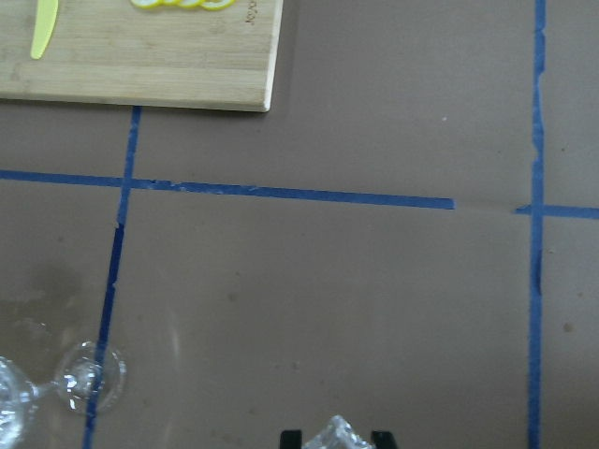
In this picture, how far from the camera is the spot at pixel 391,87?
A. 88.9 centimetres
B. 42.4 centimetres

B

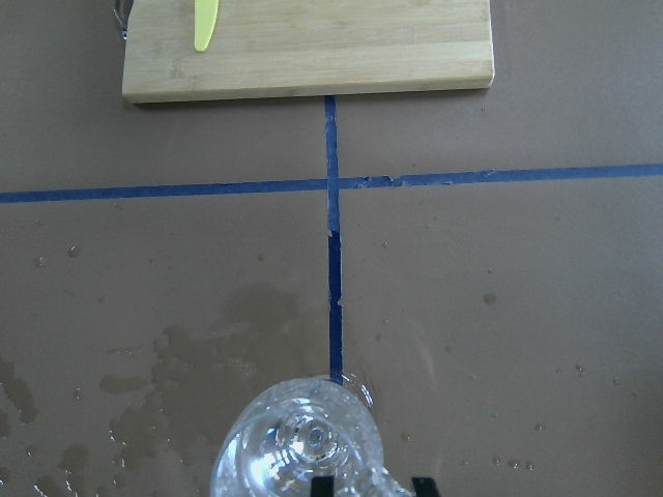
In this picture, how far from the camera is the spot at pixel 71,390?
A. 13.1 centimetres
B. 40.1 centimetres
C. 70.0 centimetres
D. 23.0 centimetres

B

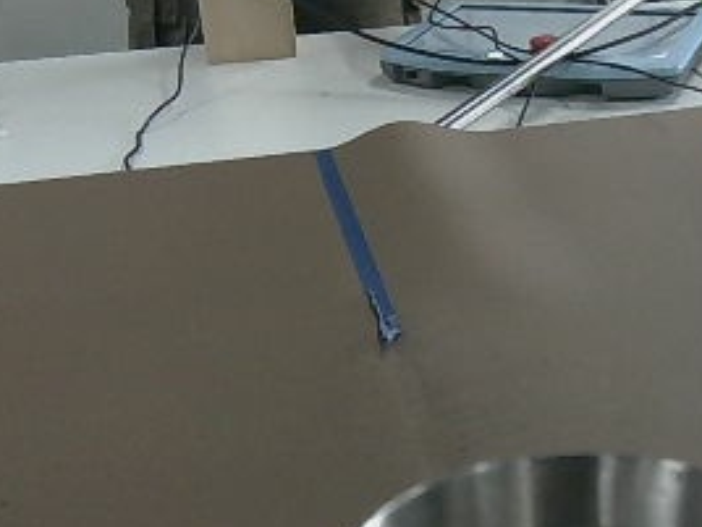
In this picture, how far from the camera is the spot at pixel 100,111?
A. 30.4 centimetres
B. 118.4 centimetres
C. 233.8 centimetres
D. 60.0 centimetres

B

